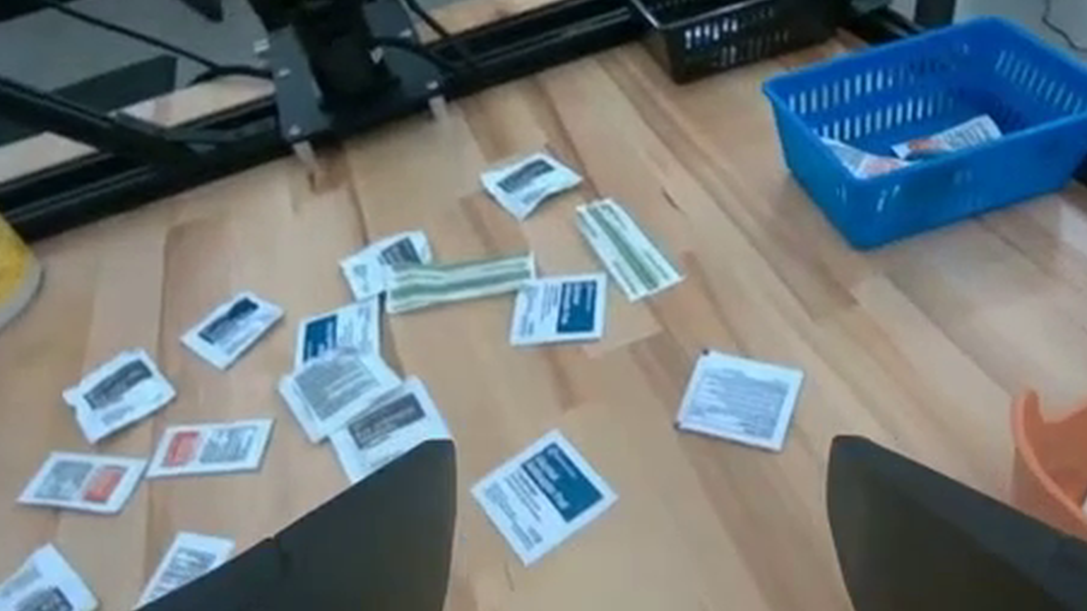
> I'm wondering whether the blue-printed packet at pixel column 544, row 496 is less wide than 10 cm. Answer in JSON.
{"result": true}
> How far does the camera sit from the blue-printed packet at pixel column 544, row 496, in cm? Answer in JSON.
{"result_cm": 34.8}
